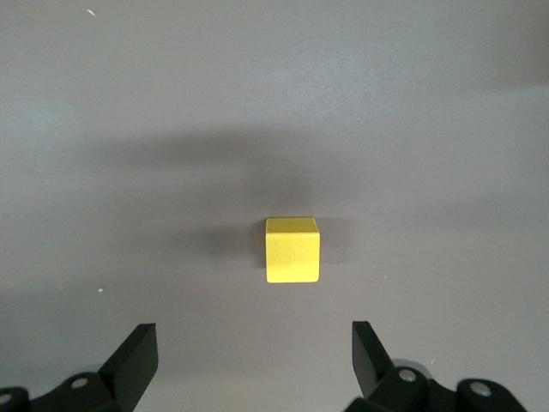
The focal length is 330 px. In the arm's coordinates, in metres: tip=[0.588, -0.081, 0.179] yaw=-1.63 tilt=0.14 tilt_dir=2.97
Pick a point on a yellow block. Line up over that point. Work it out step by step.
Yellow block: pixel (292, 238)
Going straight down, the gripper lands at: (266, 225)
Error right in the image ≈ 0.024 m
Error up in the image ≈ -0.007 m
Image right, in the arm's axes = (cos(yaw), sin(yaw)) = (cos(-1.63), sin(-1.63)) = (-0.059, -0.998)
Image up, in the arm's axes = (-sin(yaw), cos(yaw)) = (0.998, -0.059)
Move = error right × image right + error up × image up = 0.024 × (-0.059, -0.998) + (-0.007) × (0.998, -0.059) = (-0.008, -0.024) m
Target = tip + move = (0.588, -0.081) + (-0.008, -0.024) = (0.580, -0.105) m
Length of the move = √((-0.008)² + (-0.024)²) = 0.025 m
Lined up before moving (within 0.02 m)? 0.025 ≥ 0.02, so no
